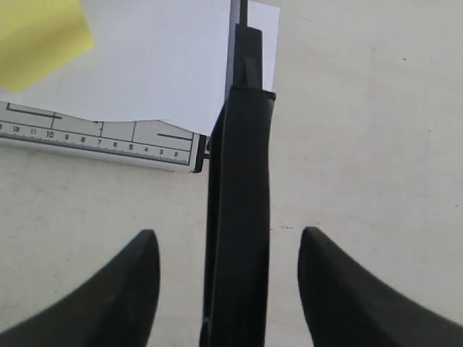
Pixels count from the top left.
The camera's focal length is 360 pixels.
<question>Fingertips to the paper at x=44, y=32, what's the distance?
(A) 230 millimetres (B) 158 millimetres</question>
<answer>(B)</answer>
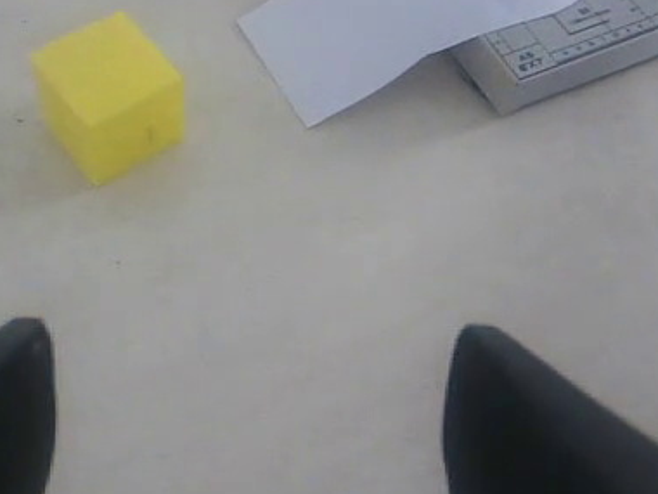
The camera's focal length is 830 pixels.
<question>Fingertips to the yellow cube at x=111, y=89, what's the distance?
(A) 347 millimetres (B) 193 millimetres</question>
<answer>(A)</answer>
